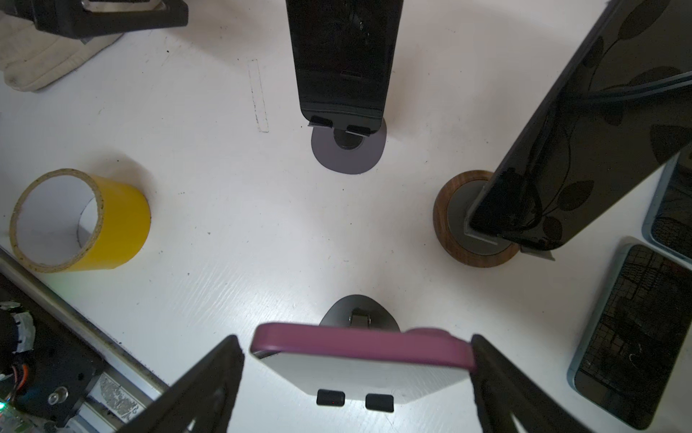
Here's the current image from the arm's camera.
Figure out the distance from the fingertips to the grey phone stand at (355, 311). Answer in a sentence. The Euclidean distance from the gripper fingertips to the grey phone stand at (355, 311) is 0.152 m.
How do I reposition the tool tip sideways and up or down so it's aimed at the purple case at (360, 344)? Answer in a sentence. To aim the arm at the purple case at (360, 344), jog it 0.003 m to the right and 0.024 m up.
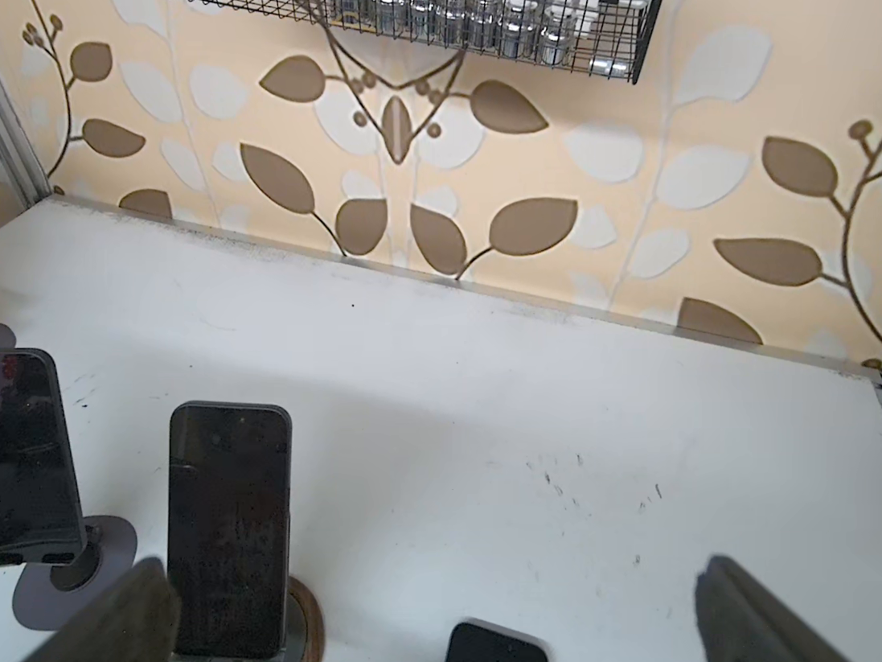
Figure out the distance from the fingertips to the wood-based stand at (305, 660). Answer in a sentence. The Euclidean distance from the gripper fingertips to the wood-based stand at (305, 660) is 0.352 m.
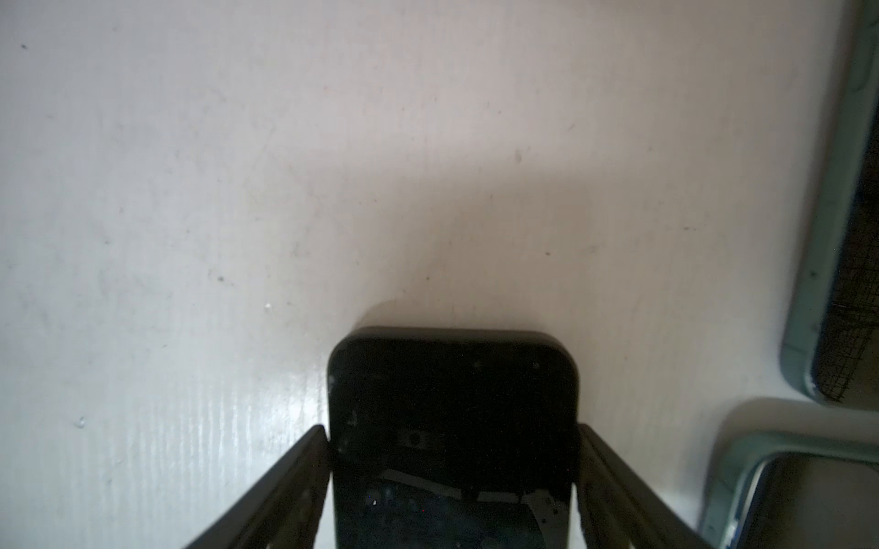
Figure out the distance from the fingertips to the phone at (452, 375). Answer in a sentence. The Euclidean distance from the gripper fingertips to the phone at (452, 375) is 0.025 m.
